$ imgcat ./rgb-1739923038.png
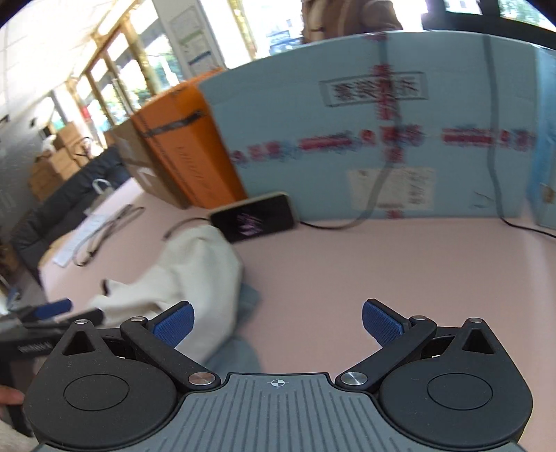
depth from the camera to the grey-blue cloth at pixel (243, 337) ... 314 millimetres
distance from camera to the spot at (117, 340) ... 70 millimetres
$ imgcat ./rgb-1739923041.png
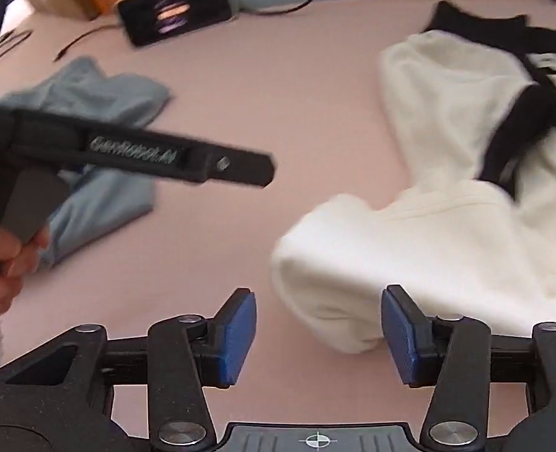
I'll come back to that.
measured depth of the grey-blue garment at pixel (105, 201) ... 358 millimetres
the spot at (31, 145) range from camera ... 160 millimetres
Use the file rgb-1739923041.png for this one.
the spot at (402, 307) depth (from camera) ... 105 millimetres
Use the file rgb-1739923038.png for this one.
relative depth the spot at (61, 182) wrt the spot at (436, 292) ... 2792 millimetres
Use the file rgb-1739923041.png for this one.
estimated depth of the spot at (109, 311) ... 311 millimetres
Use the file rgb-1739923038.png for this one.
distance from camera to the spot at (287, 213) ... 431 millimetres
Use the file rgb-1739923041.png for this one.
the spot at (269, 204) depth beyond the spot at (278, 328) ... 58 millimetres
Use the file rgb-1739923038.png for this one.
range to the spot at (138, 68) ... 2473 millimetres
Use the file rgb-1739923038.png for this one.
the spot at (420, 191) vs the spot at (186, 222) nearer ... The spot at (420, 191)
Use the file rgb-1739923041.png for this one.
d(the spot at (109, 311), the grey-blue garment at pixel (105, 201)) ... 95 millimetres
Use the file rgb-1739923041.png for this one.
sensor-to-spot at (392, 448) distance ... 55 millimetres
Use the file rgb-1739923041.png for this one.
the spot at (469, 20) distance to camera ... 361 millimetres
